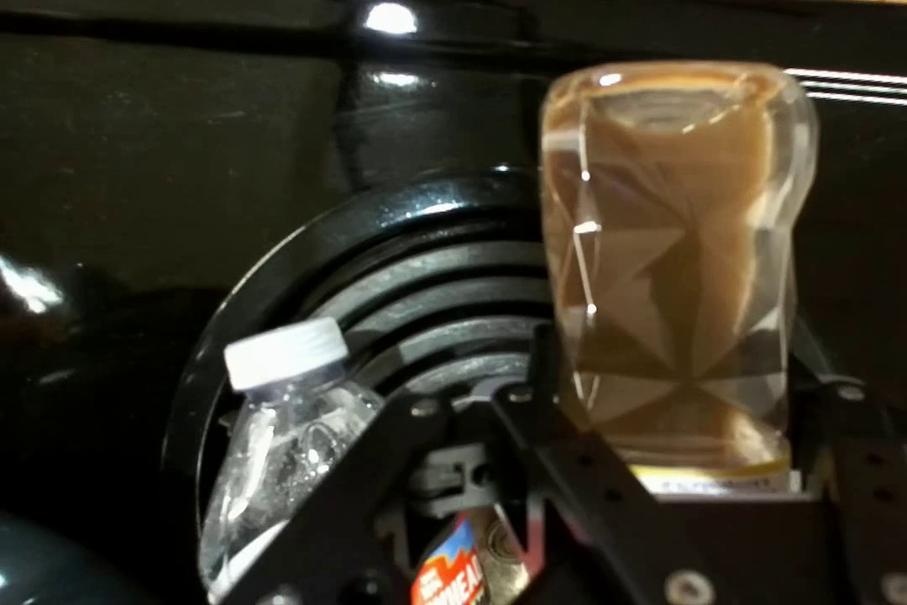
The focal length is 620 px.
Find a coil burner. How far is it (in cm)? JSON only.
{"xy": [470, 289], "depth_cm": 19.9}
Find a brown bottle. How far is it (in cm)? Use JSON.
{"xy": [671, 268], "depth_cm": 14.2}
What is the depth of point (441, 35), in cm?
19.3
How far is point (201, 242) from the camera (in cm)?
20.6
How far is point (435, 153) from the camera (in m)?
0.201
